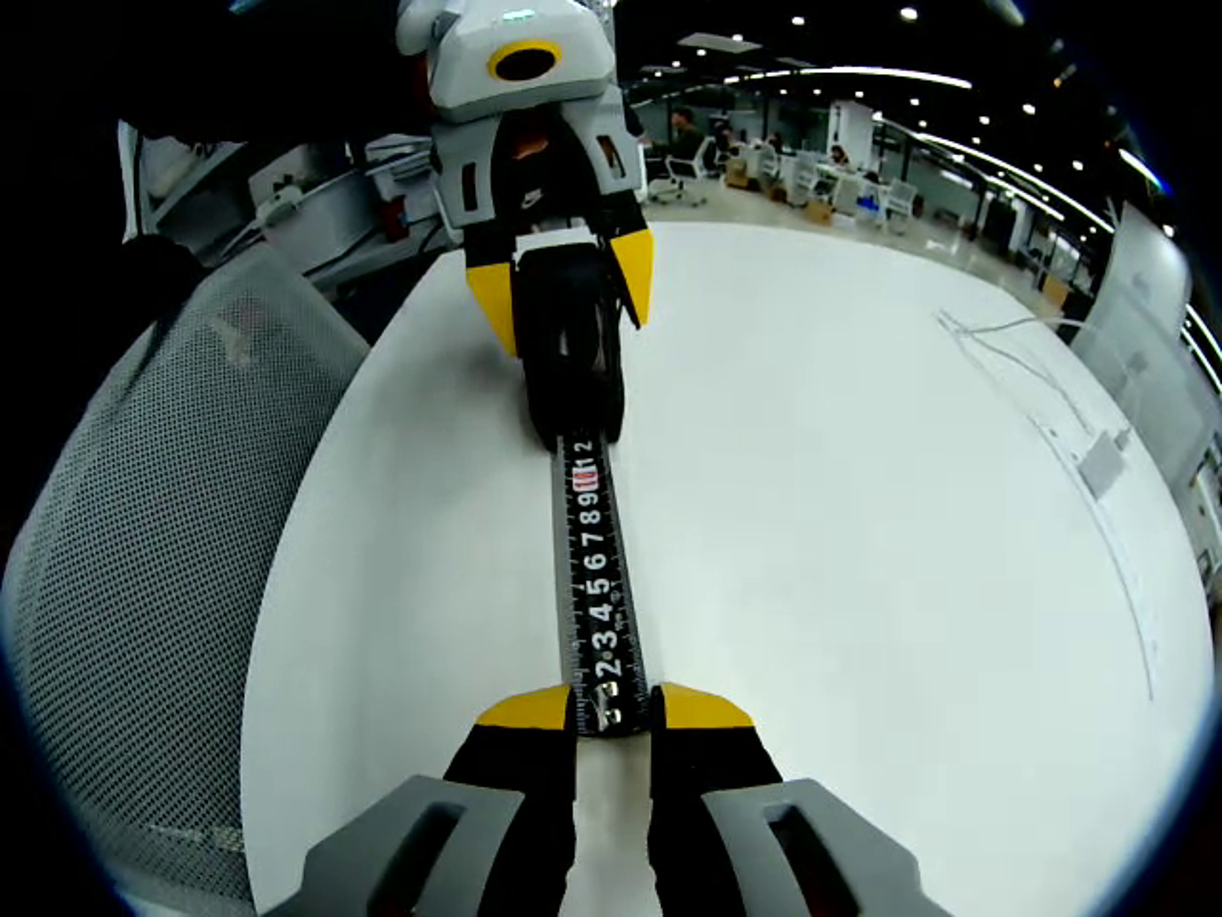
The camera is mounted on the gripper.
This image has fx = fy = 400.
Is the black numbered blade more than 0.01 m in width?
Options: Yes | No
Yes
